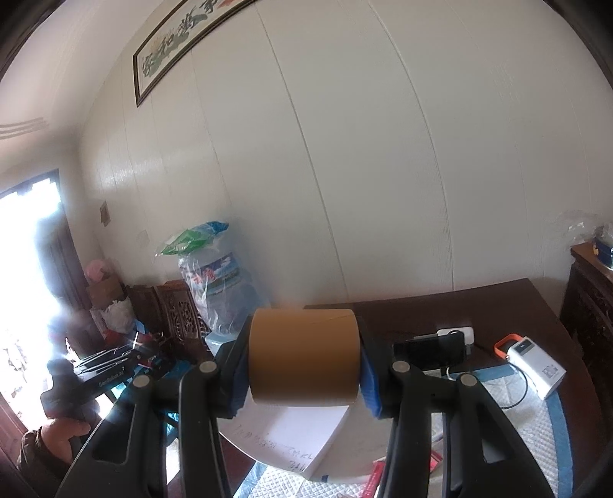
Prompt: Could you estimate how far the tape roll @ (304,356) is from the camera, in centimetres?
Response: 9.1 centimetres

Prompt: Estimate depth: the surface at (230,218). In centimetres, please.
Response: 94.8 centimetres

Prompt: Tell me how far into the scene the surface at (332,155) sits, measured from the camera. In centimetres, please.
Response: 68.9 centimetres

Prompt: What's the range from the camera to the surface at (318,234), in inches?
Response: 32.1 inches

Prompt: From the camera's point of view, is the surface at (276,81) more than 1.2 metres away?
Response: No

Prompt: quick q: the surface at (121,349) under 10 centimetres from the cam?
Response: No

